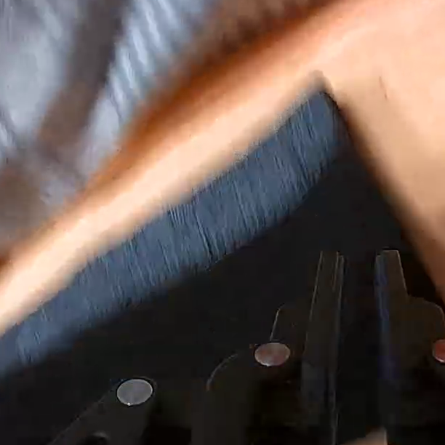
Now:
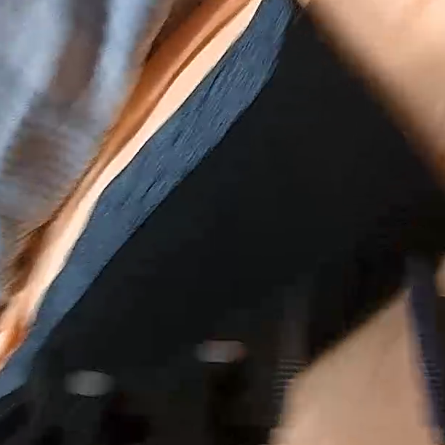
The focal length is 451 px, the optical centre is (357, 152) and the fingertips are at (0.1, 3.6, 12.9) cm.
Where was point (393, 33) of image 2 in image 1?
[427, 169]
